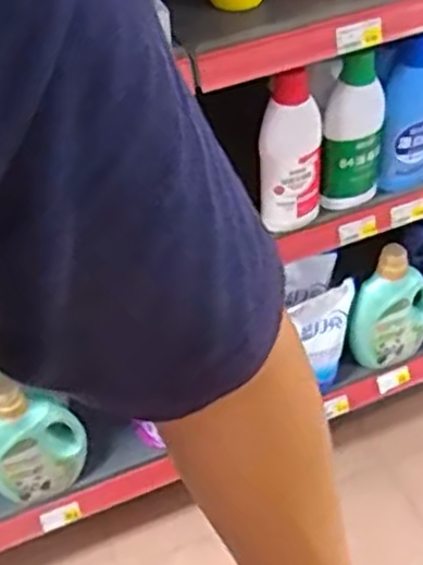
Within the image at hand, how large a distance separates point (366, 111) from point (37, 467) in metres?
0.70

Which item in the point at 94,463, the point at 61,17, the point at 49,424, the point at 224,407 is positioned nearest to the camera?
the point at 61,17

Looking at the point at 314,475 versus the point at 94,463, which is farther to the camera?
the point at 94,463

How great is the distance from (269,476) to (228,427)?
3.2 cm

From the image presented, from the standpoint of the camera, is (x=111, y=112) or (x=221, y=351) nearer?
(x=111, y=112)

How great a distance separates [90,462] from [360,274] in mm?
533

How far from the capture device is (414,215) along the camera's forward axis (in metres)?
1.17

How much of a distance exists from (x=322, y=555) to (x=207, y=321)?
17.5 cm

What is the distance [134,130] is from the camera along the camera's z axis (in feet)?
0.71

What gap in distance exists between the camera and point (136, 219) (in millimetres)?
233

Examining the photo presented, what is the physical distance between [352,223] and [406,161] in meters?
0.12

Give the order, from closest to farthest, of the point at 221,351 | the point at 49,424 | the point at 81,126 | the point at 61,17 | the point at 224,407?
the point at 61,17 < the point at 81,126 < the point at 221,351 < the point at 224,407 < the point at 49,424

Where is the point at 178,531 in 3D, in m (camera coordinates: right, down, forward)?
(-0.058, 0.433, 1.389)

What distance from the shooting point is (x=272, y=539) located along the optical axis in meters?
0.40

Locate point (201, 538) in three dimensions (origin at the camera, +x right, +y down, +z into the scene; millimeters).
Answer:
(-18, 441, 1380)

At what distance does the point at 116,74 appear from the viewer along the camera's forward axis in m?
0.20

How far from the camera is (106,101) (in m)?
0.21

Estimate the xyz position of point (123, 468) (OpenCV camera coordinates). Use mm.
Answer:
(-143, 300, 1277)

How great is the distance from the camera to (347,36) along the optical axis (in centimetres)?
88.3

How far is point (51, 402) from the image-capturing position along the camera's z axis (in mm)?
1135

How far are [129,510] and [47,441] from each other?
0.32 m

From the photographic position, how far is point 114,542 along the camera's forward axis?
137.8 centimetres

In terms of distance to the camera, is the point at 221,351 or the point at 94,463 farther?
the point at 94,463
